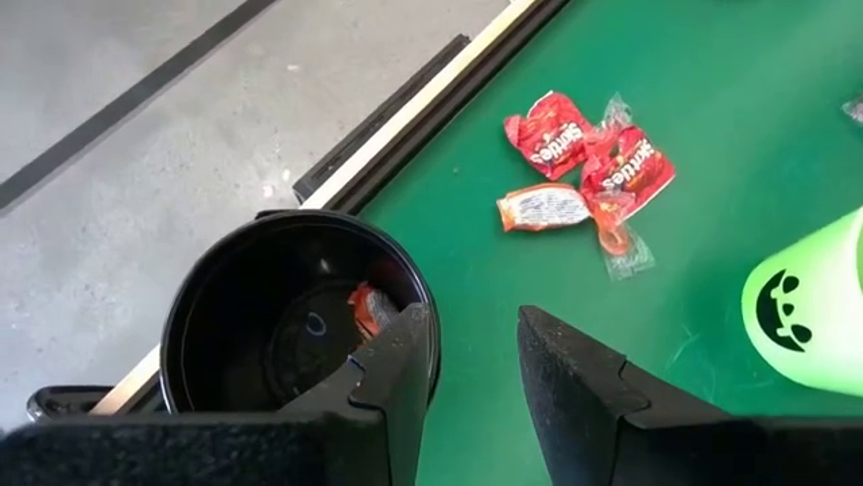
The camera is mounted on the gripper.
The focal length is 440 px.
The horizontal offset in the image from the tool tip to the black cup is fourteen centimetres to the left.
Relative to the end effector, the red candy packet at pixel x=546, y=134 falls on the right.
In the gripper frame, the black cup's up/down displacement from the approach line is twelve centimetres down.
